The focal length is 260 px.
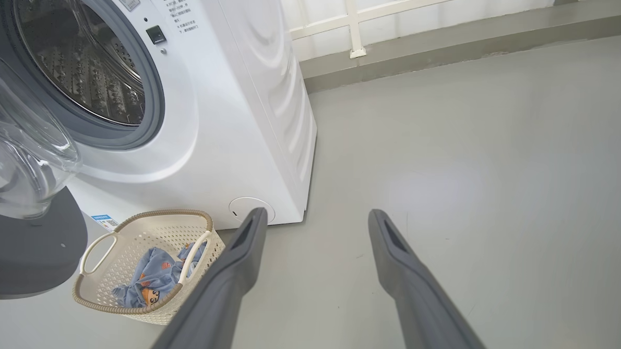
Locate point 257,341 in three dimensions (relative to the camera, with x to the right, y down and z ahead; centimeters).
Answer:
(-9.6, 30.2, 46.6)

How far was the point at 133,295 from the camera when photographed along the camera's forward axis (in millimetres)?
512

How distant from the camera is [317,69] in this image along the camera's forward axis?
115.3cm

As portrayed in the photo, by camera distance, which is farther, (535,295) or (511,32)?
(511,32)

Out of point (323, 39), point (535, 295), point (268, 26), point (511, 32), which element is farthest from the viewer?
point (323, 39)

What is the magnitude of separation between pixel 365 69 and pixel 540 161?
0.709m

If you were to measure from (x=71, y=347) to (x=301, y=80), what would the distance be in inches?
33.84

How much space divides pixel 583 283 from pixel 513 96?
591 millimetres

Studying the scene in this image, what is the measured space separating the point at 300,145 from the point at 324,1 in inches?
29.85

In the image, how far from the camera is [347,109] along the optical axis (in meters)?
0.977

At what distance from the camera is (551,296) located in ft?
1.267

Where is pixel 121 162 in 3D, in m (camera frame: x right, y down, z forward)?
(-0.403, -0.025, 0.549)

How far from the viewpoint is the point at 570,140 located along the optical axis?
0.589 m

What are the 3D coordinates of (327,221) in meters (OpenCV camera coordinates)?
(0.042, 0.112, 0.620)

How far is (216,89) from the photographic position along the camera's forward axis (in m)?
0.395

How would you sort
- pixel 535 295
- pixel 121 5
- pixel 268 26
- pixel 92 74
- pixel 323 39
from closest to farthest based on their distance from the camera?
pixel 121 5, pixel 535 295, pixel 268 26, pixel 92 74, pixel 323 39

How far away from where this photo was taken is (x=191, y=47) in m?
0.354

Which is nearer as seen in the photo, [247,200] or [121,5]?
[121,5]

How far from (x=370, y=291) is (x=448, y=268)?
0.475 ft

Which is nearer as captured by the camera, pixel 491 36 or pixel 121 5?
pixel 121 5

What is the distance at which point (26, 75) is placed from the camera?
46.5 cm

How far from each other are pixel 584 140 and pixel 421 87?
0.500 m

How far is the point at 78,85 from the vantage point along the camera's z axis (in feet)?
1.867
